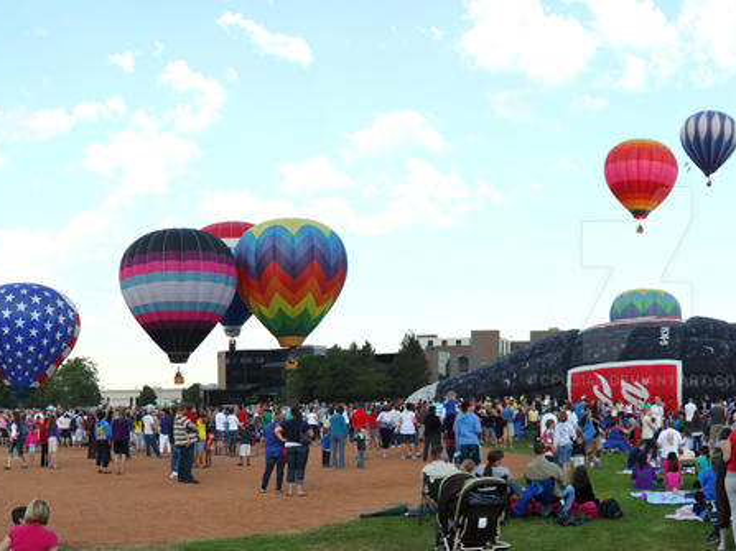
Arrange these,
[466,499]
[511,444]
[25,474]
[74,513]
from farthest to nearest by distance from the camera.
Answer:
[511,444]
[25,474]
[74,513]
[466,499]

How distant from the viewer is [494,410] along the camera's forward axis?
3295cm

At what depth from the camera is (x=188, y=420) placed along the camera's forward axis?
21.1 meters

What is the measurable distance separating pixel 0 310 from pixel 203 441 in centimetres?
1473

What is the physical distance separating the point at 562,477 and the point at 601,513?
0.61 m

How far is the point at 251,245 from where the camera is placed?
39401mm

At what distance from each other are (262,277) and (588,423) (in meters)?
14.5

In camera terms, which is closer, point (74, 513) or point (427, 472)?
point (427, 472)

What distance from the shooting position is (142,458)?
102 ft

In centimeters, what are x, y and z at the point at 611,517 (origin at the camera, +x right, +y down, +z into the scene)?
(272, 274, 1396)

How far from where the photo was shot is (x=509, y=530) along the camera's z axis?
13312 millimetres

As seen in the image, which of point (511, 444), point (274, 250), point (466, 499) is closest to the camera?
point (466, 499)

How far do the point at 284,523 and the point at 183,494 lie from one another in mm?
4888

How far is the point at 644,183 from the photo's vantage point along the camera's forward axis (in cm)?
4191

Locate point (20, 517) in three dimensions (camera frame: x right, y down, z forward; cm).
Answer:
(-241, 173, 967)

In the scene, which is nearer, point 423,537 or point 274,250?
point 423,537

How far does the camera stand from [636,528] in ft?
43.4

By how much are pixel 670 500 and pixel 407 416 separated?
13.2m

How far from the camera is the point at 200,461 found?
2717 cm

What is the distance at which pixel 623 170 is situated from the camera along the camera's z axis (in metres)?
42.3

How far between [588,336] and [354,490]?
27213 mm

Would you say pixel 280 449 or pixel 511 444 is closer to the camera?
pixel 280 449

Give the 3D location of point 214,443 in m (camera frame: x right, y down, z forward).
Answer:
(-3.70, 4.21, 33.01)
